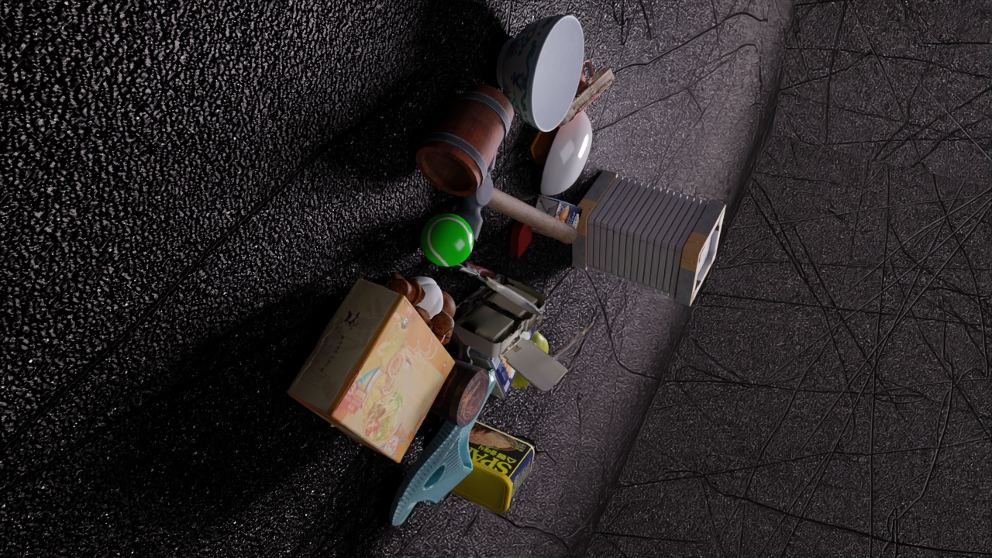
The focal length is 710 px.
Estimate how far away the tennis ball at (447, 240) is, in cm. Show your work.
Opposite edges: (420, 240), (474, 240)
True size across the view ≈ 6.6 cm
Size in pixels = 474 - 420 = 54 px
Distance from the camera = focal length × true size / size in pixels = 710 × 6.6 / 54 = 86.8 cm
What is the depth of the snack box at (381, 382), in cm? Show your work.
Opposite edges: (409, 302), (334, 426)
True size across the view ≈ 16.6 cm
Size in pixels = √((409 - 334)² + (426 - 302)²) = 145 px
Distance from the camera = focal length × true size / size in pixels = 710 × 16.6 / 145 = 81.3 cm
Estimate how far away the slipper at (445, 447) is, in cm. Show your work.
Opposite edges: (470, 364), (395, 526)
True size across the view ≈ 26.4 cm
Size in pixels = √((470 - 395)² + (526 - 364)²) = 179 px
Distance from the camera = focal length × true size / size in pixels = 710 × 26.4 / 179 = 104.7 cm
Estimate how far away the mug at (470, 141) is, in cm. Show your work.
Opposite edges: (500, 91), (435, 187)
True size across the view ≈ 13.7 cm
Size in pixels = √((500 - 435)² + (187 - 91)²) = 116 px
Distance from the camera = focal length × true size / size in pixels = 710 × 13.7 / 116 = 83.9 cm
